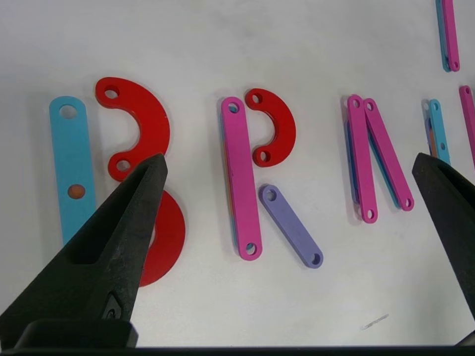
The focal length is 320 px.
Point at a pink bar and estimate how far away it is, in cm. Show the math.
Position in the image: (235, 125)
Edge pixels: (231, 96), (250, 260)
Size in pixels = √((250 - 231)² + (260 - 96)²) = 165 px
True size ≈ 13.1 cm
Depth = focal length × true size / size in pixels = 320 × 13.1 / 165 = 25.4 cm
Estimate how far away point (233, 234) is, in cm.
25.6
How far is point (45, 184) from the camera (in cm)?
19.9
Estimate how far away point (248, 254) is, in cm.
24.9
